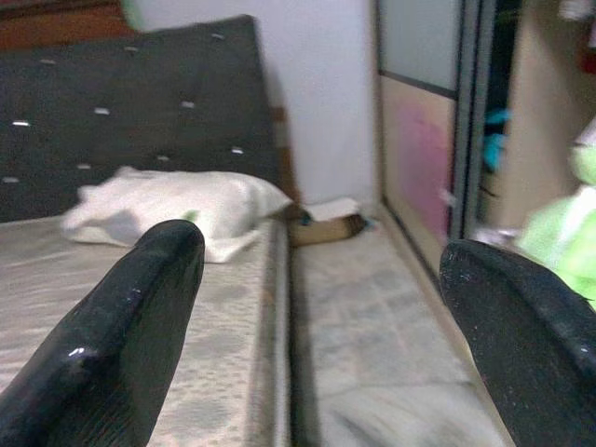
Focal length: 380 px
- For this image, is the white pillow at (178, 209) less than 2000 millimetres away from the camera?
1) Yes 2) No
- 1
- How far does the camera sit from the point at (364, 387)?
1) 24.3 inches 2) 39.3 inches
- 2
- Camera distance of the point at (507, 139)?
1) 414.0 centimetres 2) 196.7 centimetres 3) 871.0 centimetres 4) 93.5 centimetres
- 4
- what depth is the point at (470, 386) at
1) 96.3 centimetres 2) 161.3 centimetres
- 1
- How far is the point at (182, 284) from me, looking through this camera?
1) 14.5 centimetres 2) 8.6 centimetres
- 2
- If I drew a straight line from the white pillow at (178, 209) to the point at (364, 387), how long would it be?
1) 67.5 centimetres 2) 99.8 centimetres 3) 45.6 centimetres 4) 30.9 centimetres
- 1
